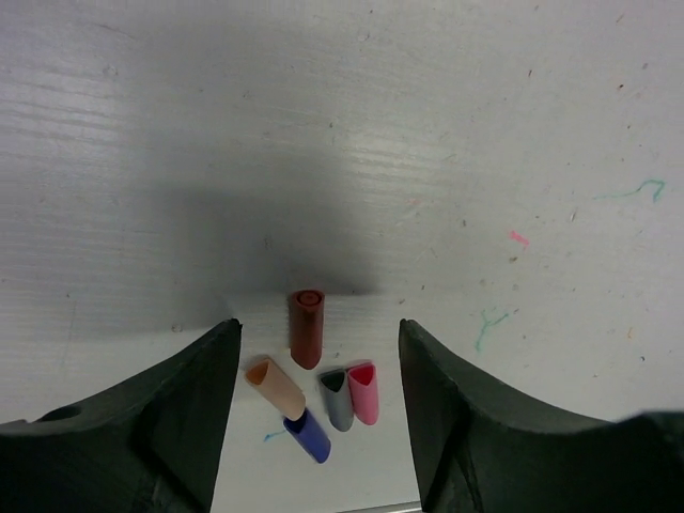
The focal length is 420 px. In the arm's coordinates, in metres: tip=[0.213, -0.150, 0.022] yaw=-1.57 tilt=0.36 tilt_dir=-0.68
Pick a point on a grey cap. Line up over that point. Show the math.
Grey cap: at (333, 382)
Going straight down, the gripper lands at: (322, 316)
Error right in the image: about 0.005 m
Error up in the image: about -0.040 m
Image right, in the arm's axes = (cos(yaw), sin(yaw)) = (cos(-1.57), sin(-1.57)) = (0.001, -1.000)
Image up, in the arm's axes = (-sin(yaw), cos(yaw)) = (1.000, 0.001)
Move = error right * image right + error up * image up = 0.005 * (0.001, -1.000) + (-0.040) * (1.000, 0.001) = (-0.040, -0.005) m
Target = tip + move = (0.213, -0.150) + (-0.040, -0.005) = (0.173, -0.155) m
Distance to move = sqrt((-0.040)^2 + (-0.005)^2) = 0.040 m
Lined up already (within 0.02 m)? 0.040 >= 0.02, so no
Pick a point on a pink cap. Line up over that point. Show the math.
Pink cap: at (361, 374)
Going straight down, the gripper lands at: (322, 316)
Error right in the image: about 0.018 m
Error up in the image: about -0.040 m
Image right, in the arm's axes = (cos(yaw), sin(yaw)) = (cos(-1.57), sin(-1.57)) = (0.001, -1.000)
Image up, in the arm's axes = (-sin(yaw), cos(yaw)) = (1.000, 0.001)
Move = error right * image right + error up * image up = 0.018 * (0.001, -1.000) + (-0.040) * (1.000, 0.001) = (-0.040, -0.018) m
Target = tip + move = (0.213, -0.150) + (-0.040, -0.018) = (0.173, -0.168) m
Distance to move = sqrt((-0.040)^2 + (-0.018)^2) = 0.044 m
Lined up already (within 0.02 m)? 0.044 >= 0.02, so no
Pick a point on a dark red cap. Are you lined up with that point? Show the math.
Dark red cap: at (305, 301)
Going straight down, the gripper lands at: (322, 316)
Error right in the image: about -0.006 m
Error up in the image: about 0.006 m
Image right, in the arm's axes = (cos(yaw), sin(yaw)) = (cos(-1.57), sin(-1.57)) = (0.001, -1.000)
Image up, in the arm's axes = (-sin(yaw), cos(yaw)) = (1.000, 0.001)
Move = error right * image right + error up * image up = -0.006 * (0.001, -1.000) + 0.006 * (1.000, 0.001) = (0.006, 0.006) m
Target = tip + move = (0.213, -0.150) + (0.006, 0.006) = (0.219, -0.144) m
Distance to move = sqrt(0.006^2 + 0.006^2) = 0.008 m
Lined up (within 0.02 m)? 0.008 < 0.02, so yes
